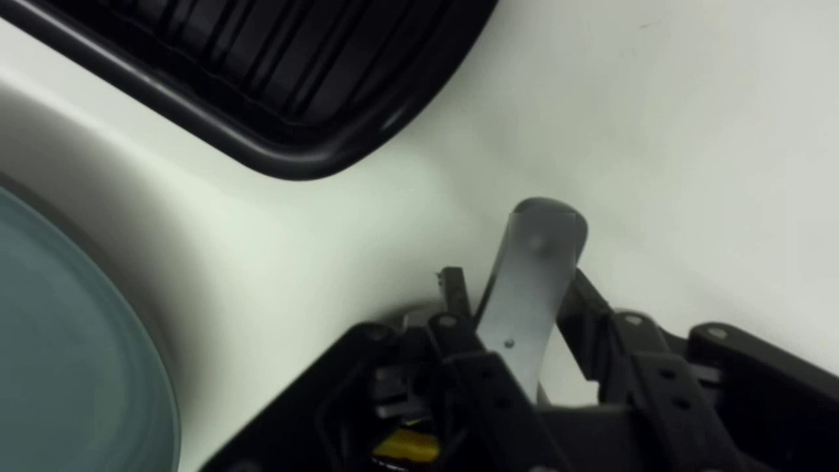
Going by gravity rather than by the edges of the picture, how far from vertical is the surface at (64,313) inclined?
88°
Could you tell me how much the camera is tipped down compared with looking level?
67°
